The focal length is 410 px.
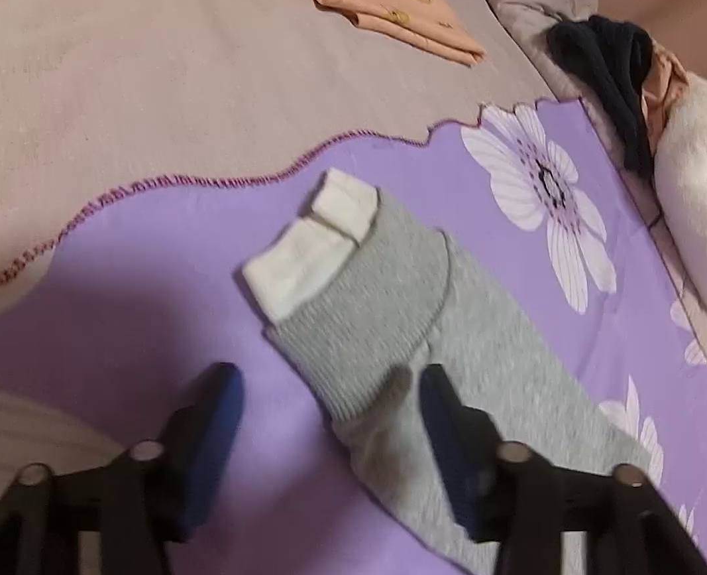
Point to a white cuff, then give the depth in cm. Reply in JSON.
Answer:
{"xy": [309, 249], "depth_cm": 14.0}

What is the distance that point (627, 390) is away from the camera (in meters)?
0.30

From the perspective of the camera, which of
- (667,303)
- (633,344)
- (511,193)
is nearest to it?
(511,193)

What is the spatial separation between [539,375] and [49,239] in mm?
236

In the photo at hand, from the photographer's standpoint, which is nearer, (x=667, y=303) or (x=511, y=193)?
(x=511, y=193)

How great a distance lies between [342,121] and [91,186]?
0.400ft

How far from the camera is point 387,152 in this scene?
197mm

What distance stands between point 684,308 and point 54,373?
0.72 metres

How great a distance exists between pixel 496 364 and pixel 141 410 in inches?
6.24

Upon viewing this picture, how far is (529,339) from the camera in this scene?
8.46 inches

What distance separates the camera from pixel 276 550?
0.10m

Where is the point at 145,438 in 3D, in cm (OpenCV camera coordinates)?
(-5.4, 4.0, 9.1)

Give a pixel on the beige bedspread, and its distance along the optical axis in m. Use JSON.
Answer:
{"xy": [38, 69], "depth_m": 0.097}

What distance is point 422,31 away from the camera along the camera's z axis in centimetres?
27.6

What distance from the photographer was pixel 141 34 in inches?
5.13

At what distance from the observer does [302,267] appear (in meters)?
0.14

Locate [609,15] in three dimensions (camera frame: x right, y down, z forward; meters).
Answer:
(0.856, -0.873, 0.909)

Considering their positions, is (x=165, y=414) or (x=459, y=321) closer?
(x=165, y=414)

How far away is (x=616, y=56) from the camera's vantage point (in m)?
0.43
